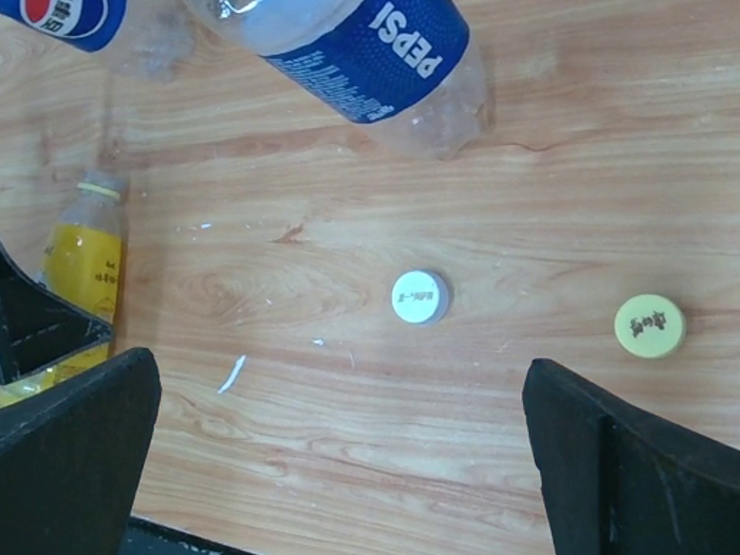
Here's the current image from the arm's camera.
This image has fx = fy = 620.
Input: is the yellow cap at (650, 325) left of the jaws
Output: no
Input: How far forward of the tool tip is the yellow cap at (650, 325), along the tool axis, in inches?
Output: about 3.4in
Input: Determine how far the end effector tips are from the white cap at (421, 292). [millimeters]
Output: about 191mm
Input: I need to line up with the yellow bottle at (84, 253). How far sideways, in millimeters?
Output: 201mm left
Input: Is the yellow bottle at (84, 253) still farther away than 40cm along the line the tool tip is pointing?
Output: no
